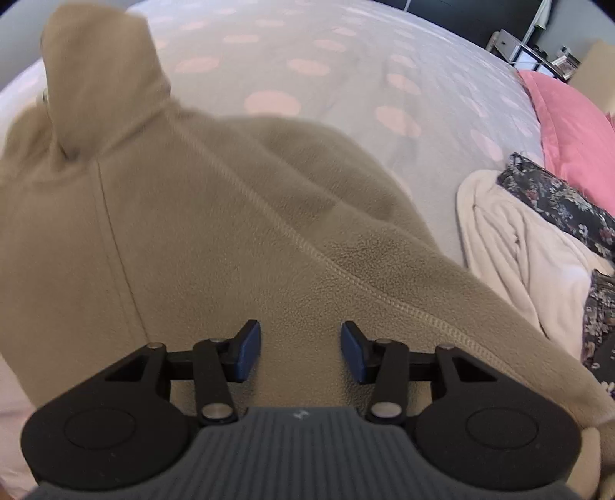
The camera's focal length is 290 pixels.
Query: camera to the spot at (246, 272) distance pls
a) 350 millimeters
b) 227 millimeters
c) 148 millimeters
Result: c
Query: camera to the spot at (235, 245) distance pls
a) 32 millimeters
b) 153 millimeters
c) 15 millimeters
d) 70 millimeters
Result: b
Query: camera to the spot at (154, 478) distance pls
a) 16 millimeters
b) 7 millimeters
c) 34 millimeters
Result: c
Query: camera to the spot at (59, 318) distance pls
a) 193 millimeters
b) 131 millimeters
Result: b
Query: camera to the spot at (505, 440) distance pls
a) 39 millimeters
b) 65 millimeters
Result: a
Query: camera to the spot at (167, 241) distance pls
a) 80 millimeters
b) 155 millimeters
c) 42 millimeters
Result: b
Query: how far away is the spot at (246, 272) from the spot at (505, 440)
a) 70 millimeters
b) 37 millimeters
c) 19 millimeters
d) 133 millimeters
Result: d
